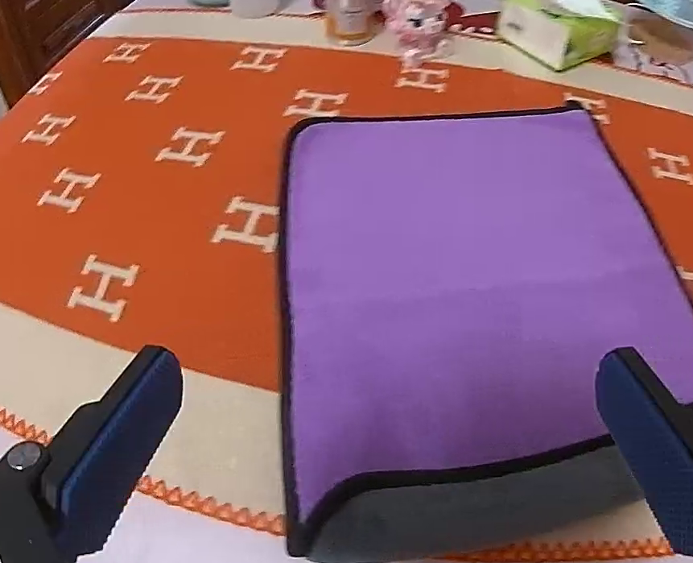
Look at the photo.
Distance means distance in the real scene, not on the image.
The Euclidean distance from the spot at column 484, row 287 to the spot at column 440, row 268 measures 3 centimetres.
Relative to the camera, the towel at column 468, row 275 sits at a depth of 32 centimetres.
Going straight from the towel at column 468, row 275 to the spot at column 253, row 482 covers 19 centimetres.
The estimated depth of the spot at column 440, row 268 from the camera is 32 centimetres.
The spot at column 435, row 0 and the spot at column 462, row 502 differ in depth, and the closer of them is the spot at column 462, row 502.
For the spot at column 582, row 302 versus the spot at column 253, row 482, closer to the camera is the spot at column 253, row 482.
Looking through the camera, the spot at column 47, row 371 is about 28 centimetres away.
